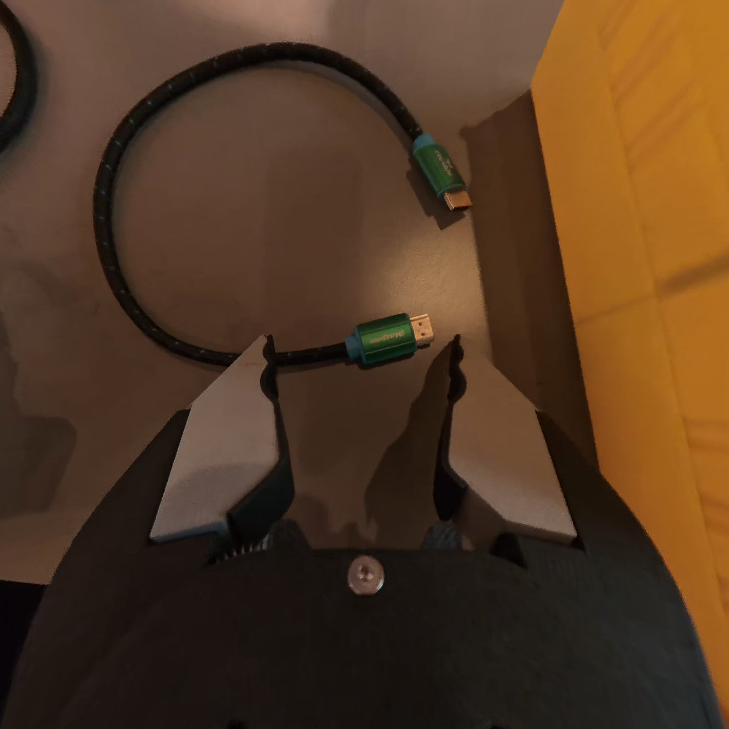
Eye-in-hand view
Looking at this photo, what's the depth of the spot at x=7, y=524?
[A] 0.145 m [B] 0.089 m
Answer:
A
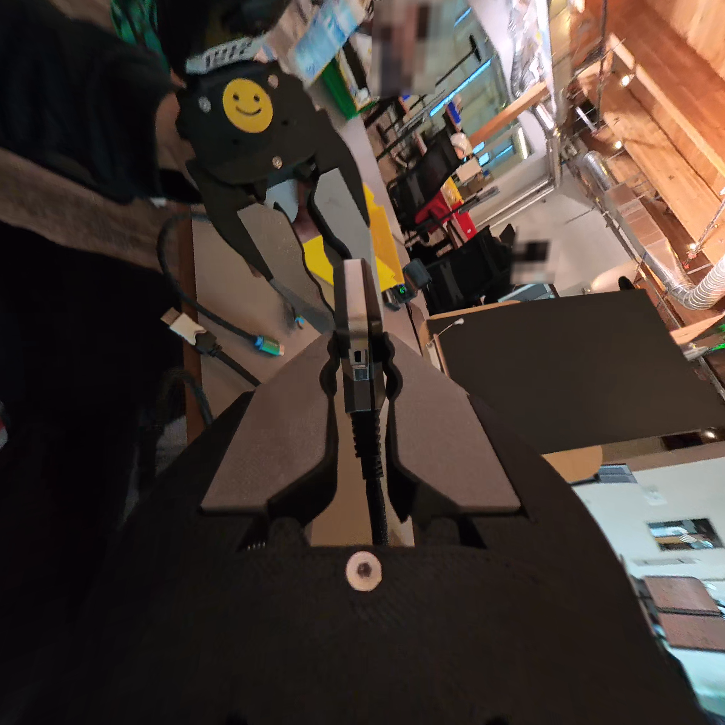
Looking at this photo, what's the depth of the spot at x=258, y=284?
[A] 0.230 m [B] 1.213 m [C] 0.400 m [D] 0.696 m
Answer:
C
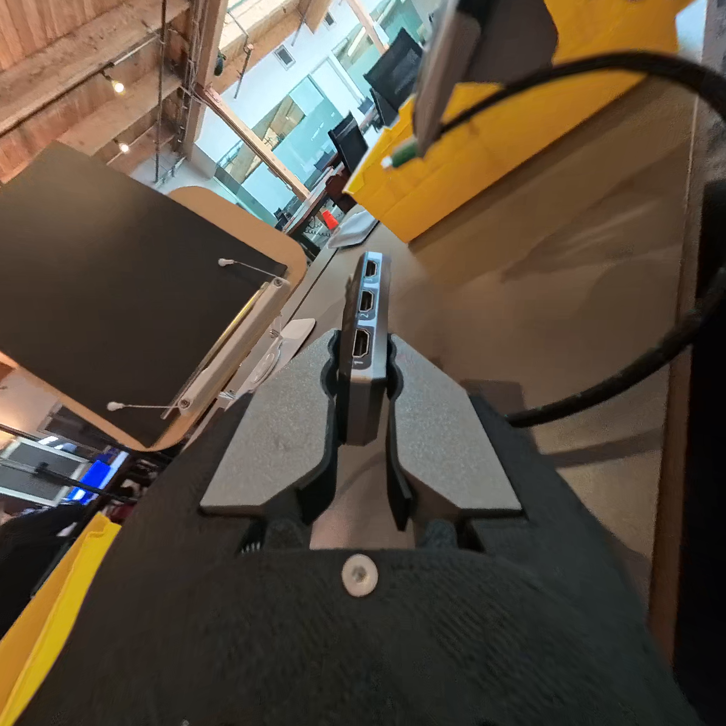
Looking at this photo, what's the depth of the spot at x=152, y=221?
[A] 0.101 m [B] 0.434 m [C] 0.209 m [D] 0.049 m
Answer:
B
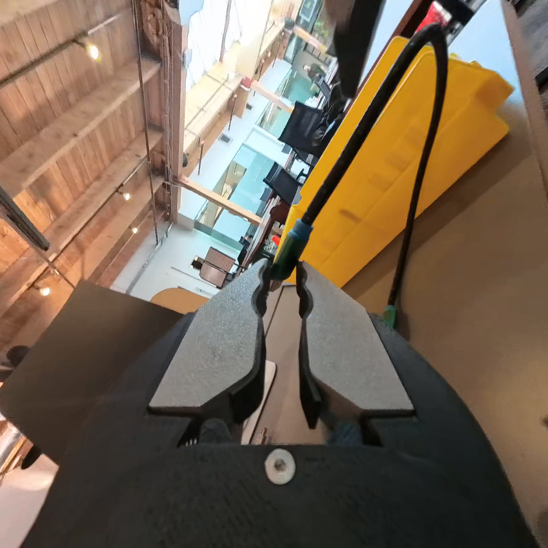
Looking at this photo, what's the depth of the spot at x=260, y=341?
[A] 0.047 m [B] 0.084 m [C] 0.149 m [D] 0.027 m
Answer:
B
